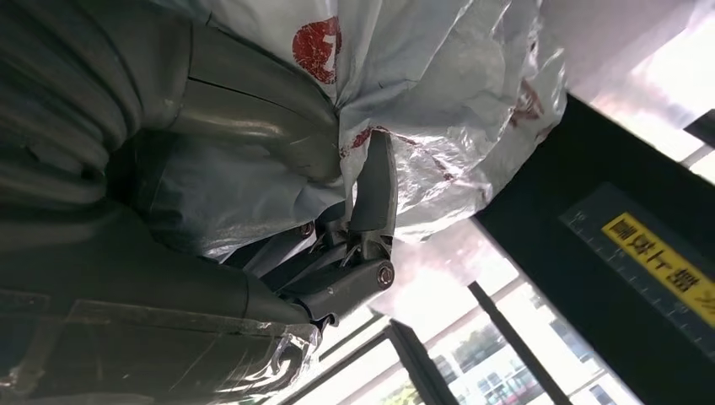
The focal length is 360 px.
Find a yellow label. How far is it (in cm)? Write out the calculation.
Position in the image: (666, 265)
Edges: (657, 279), (678, 254)
Apparent span = sqrt((678 - 657)^2 + (279 - 254)^2) = 33 px
True span ≈ 2.2 cm
Depth = focal length * true span / apparent span = 360 * 2.2 / 33 = 24.0 cm
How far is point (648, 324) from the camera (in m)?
0.235
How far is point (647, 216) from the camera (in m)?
0.256
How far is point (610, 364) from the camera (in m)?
0.239
